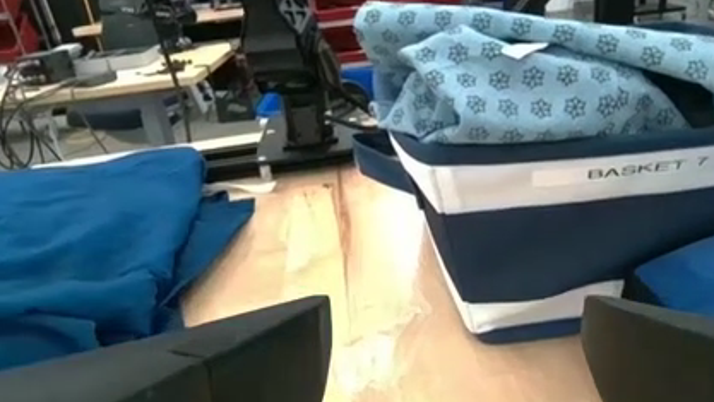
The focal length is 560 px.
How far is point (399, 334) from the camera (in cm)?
35.1
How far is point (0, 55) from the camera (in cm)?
347.6
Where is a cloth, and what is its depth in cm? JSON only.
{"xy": [459, 94], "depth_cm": 22.2}
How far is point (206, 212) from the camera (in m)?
0.517
